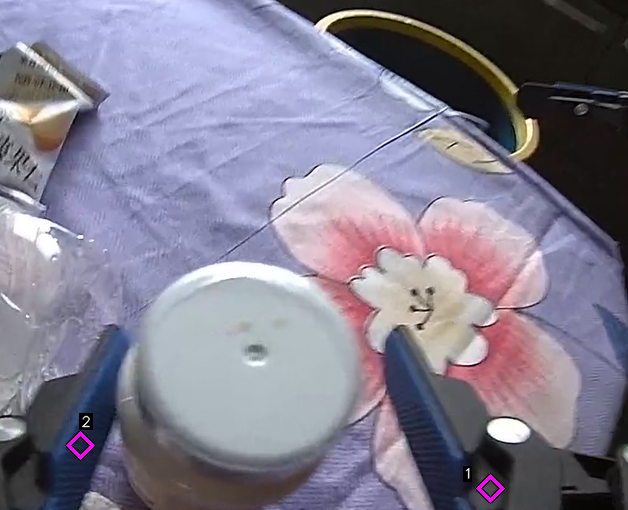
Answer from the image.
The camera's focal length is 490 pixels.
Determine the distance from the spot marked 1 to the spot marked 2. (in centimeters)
Around 7.0 cm.

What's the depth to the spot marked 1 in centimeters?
Around 7.0 cm.

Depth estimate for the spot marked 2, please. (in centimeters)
Around 7.5 cm.

